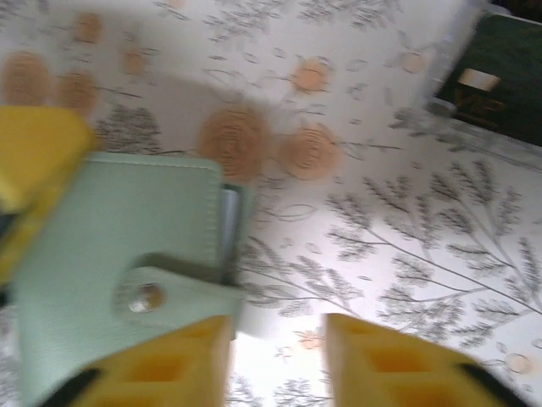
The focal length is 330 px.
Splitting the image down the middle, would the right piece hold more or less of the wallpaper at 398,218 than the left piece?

More.

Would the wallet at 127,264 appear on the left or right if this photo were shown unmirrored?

Left.

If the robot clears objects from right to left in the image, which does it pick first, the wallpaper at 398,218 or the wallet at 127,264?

The wallpaper.

